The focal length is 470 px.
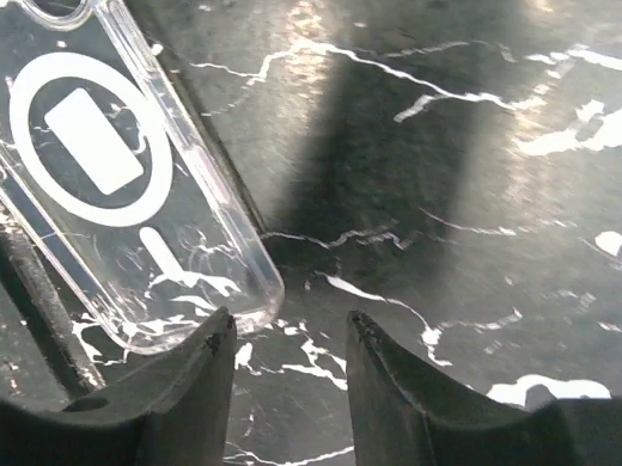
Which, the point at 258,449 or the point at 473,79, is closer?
the point at 473,79

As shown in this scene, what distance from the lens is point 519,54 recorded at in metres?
0.110

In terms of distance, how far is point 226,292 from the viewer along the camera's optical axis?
6.48 inches

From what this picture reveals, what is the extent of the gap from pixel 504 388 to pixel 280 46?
12.8cm

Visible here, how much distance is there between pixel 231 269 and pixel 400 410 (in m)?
0.098

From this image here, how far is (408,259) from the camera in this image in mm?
142

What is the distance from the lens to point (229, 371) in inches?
4.94

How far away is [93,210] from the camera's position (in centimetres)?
16.1

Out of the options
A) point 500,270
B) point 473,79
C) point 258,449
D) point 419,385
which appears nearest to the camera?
point 419,385

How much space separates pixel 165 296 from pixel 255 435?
77 millimetres

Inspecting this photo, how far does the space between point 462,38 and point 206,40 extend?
0.212ft

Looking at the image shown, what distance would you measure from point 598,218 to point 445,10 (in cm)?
6.6

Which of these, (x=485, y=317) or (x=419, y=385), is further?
(x=485, y=317)

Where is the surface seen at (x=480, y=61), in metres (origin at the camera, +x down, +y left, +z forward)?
(-0.040, -0.040, 0.113)

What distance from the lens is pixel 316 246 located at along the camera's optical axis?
0.147 m

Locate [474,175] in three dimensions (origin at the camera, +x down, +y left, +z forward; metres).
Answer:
(-0.015, -0.043, 0.126)

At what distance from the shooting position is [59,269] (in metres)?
0.181

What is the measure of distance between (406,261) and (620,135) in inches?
2.43

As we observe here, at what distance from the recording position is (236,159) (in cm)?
14.0

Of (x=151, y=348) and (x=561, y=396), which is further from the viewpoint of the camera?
(x=151, y=348)

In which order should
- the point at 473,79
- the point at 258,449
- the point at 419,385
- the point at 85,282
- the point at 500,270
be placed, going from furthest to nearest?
the point at 258,449 → the point at 85,282 → the point at 500,270 → the point at 473,79 → the point at 419,385

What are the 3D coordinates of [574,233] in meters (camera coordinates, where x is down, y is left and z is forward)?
(0.000, -0.070, 0.127)

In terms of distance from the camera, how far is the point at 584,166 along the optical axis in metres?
0.118
